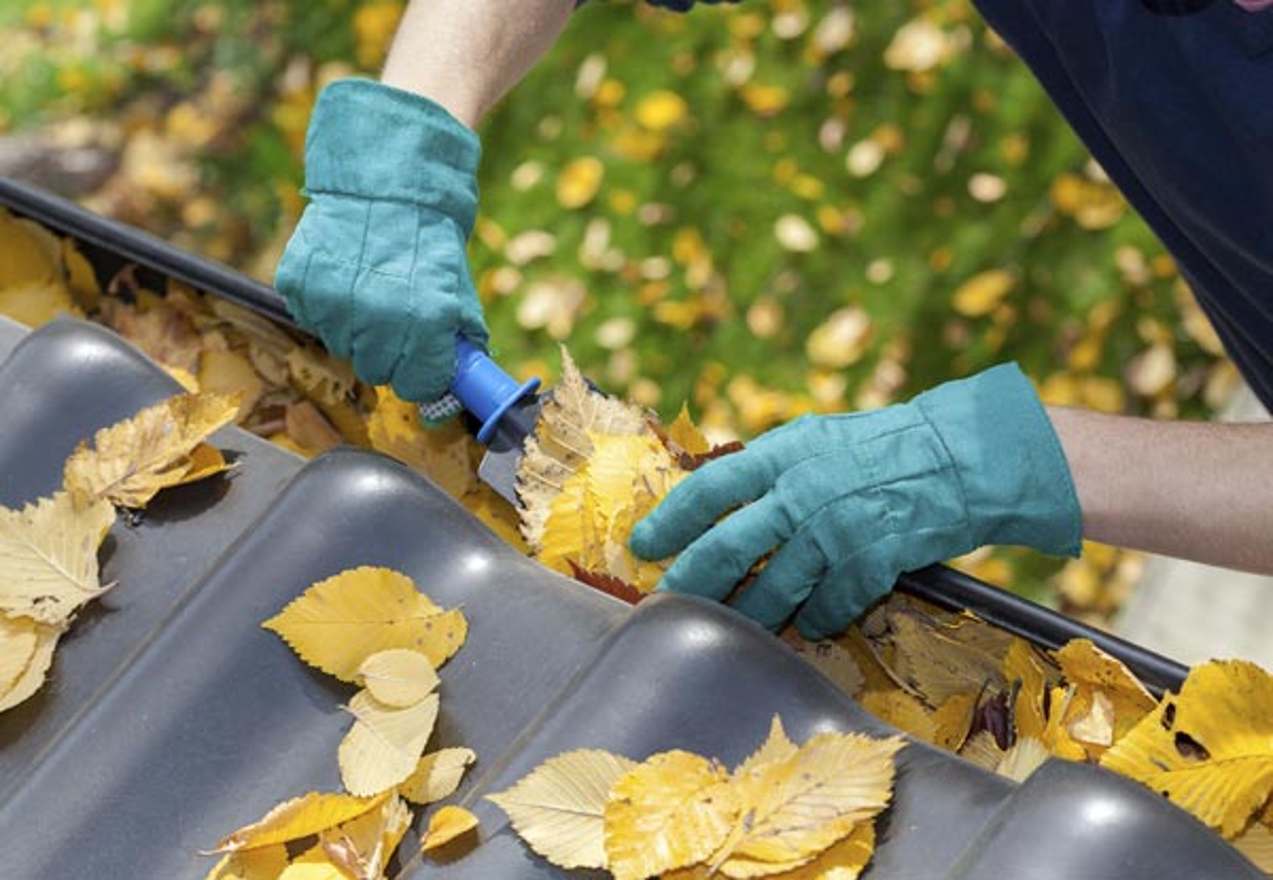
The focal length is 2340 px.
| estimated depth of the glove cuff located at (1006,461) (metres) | 1.213 |
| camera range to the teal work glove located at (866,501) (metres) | 1.196 |
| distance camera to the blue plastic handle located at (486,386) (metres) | 1.255 |
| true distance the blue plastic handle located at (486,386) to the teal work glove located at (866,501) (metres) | 0.215 |
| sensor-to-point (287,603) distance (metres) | 1.104 |
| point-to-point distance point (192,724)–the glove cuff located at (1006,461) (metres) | 0.435 |
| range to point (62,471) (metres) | 1.180 |
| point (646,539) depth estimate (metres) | 1.177 |
